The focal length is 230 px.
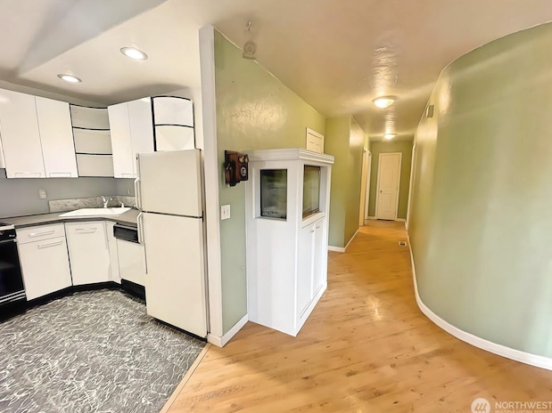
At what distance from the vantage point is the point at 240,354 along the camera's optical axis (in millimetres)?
1869

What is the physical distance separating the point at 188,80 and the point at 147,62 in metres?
0.48

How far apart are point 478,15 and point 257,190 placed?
1983 mm

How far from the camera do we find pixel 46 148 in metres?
2.75

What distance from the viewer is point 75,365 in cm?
175

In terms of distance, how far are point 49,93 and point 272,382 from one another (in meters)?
4.15

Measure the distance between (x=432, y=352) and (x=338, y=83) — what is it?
9.32ft

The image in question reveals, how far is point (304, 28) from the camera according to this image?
1.66m

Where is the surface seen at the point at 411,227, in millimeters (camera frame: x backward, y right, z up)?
(-4632, 2776, -432)

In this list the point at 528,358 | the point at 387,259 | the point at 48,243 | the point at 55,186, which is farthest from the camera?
the point at 387,259

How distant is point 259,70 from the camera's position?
226 centimetres

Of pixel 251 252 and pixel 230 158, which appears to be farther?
pixel 251 252

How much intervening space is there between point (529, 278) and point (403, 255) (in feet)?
8.34

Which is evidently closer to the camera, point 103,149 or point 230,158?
point 230,158

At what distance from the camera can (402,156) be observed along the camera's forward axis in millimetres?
7048

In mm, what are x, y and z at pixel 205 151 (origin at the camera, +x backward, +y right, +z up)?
(-1762, -541, 421)

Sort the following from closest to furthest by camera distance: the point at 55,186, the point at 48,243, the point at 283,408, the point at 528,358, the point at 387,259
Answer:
the point at 283,408, the point at 528,358, the point at 48,243, the point at 55,186, the point at 387,259

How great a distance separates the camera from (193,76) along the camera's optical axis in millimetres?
2484

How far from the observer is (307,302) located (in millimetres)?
2361

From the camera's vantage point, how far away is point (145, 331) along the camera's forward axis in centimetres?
214

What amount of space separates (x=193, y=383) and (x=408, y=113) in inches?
187

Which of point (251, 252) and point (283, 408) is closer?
point (283, 408)

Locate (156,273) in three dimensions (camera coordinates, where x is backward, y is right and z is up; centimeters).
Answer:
(-217, -113, -64)
